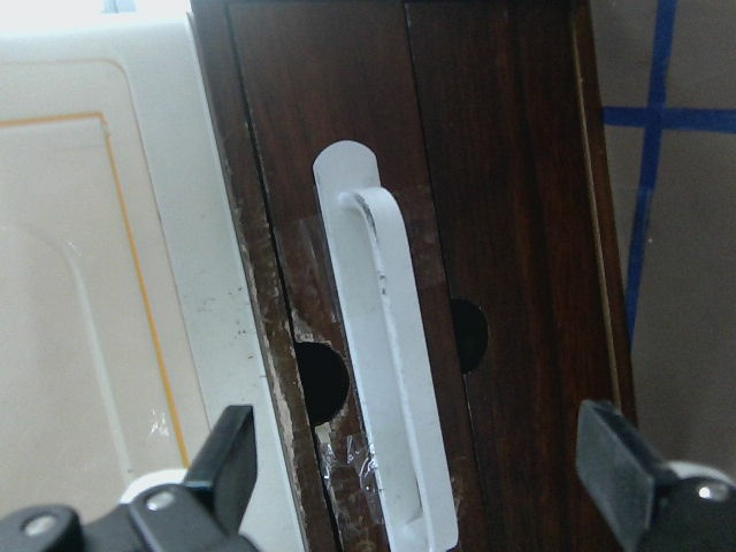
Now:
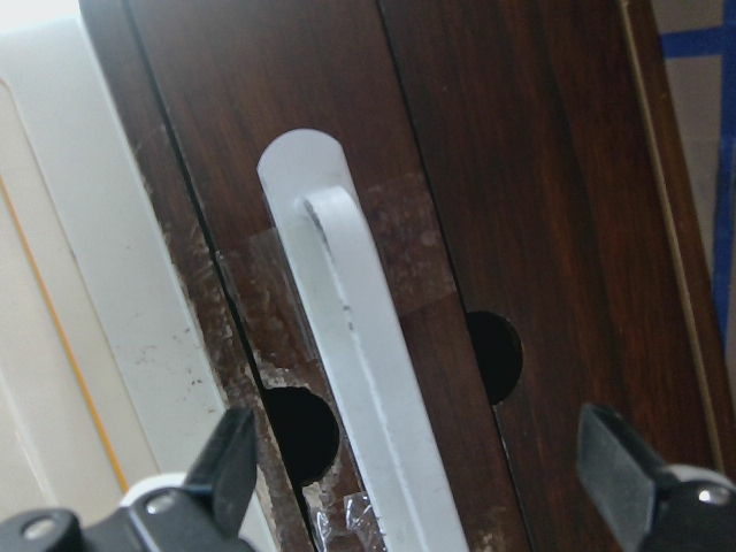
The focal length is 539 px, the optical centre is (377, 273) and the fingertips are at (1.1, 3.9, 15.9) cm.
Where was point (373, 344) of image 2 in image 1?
[399, 307]
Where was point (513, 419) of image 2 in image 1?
[477, 386]
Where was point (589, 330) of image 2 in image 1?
[536, 323]
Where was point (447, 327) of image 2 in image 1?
[437, 308]
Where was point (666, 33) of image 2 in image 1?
[607, 107]
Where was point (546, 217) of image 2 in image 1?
[513, 232]
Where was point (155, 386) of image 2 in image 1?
[210, 332]
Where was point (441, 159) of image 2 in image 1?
[443, 177]
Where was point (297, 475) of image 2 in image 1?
[313, 414]
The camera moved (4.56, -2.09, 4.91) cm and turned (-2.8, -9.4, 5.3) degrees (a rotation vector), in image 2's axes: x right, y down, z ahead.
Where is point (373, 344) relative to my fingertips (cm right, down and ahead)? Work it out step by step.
In image 1: (399, 307)
Lens distortion: small
Corrected for the turn = (399, 307) rotated by (2.8, 9.4, -5.3) degrees = (491, 275)
Shift in x = 491 - 373 = 118 px
Pixels from centre = 491 - 377 = 114 px
Depth = (focal length * move right - pixels from centre * move ahead) / shift = (539 * 4.56 - 114 * 4.91) / 118 = (2457.84 - 559.74) / 118 = 1898.1 / 118 = 16.1 cm
Right of the camera = (x - centre x) * depth / focal length = (373 - 377) * 16.1 / 539 = -0.1 cm
Down from the camera = (y - centre y) * depth / focal length = (344 - 273) * 16.1 / 539 = 2.1 cm
From the fingertips = (right, down, depth) - fingertips = (-0.1, 2.1, 16.1) - (1.1, 3.9, 15.9) = (-1.2, -1.8, 0.2) cm
Between the fingers? maybe
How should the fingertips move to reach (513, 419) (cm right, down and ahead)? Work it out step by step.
In image 1: (477, 386)
Lens distortion: small
Corrected for the turn = (477, 386) rotated by (2.8, 9.4, -5.3) degrees = (580, 349)
Shift in y = 349 - 419 = -70 px
Pixels from centre = 349 - 273 = 76 px
Depth = (focal length * move down - pixels from centre * move ahead) / shift = (539 * (-2.09) - 76 * 4.91) / (-70) = (-1126.51 - 373.16) / (-70) = -1499.67 / (-70) = 21.4 cm
Right of the camera = (x - centre x) * depth / focal length = (513 - 377) * 21.4 / 539 = 5.4 cm
Down from the camera = (y - centre y) * depth / focal length = (419 - 273) * 21.4 / 539 = 5.8 cm
From the fingertips = (right, down, depth) - fingertips = (5.4, 5.8, 21.4) - (1.1, 3.9, 15.9) = (4.3, 1.9, 5.5) cm
Between the fingers? no
